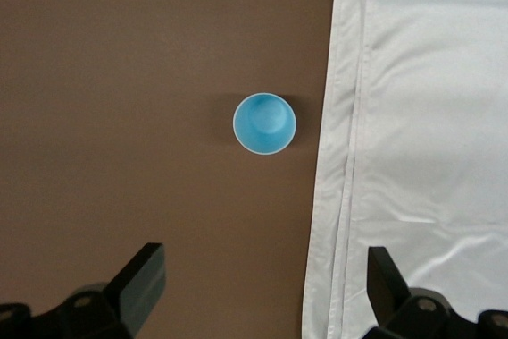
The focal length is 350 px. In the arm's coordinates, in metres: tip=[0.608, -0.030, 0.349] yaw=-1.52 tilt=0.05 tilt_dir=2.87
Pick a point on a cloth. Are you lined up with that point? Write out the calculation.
Cloth: pixel (445, 154)
Going straight down, the gripper lands at: (283, 151)
Error right in the picture ~ 0.236 m
Error up in the picture ~ -0.022 m
Picture right, in the arm's axes = (cos(yaw), sin(yaw)) = (cos(-1.52), sin(-1.52)) = (0.051, -0.999)
Picture up, in the arm's axes = (-sin(yaw), cos(yaw)) = (0.999, 0.051)
Move = error right * picture right + error up * picture up = 0.236 * (0.051, -0.999) + (-0.022) * (0.999, 0.051) = (-0.010, -0.237) m
New position = tip + move = (0.608, -0.030) + (-0.010, -0.237) = (0.598, -0.267) m
Length of the move = sqrt((-0.010)**2 + (-0.237)**2) = 0.237 m
Lined up (within 0.02 m)? 0.237 >= 0.02, so no
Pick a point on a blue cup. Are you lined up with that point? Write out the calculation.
Blue cup: pixel (264, 118)
Going straight down, the gripper lands at: (283, 151)
Error right in the picture ~ -0.029 m
Error up in the picture ~ 0.036 m
Picture right, in the arm's axes = (cos(yaw), sin(yaw)) = (cos(-1.52), sin(-1.52)) = (0.051, -0.999)
Picture up, in the arm's axes = (-sin(yaw), cos(yaw)) = (0.999, 0.051)
Move = error right * picture right + error up * picture up = -0.029 * (0.051, -0.999) + 0.036 * (0.999, 0.051) = (0.034, 0.031) m
New position = tip + move = (0.608, -0.030) + (0.034, 0.031) = (0.642, 0.001) m
Length of the move = sqrt(0.034**2 + 0.031**2) = 0.046 m
Lined up (within 0.02 m)? 0.046 >= 0.02, so no
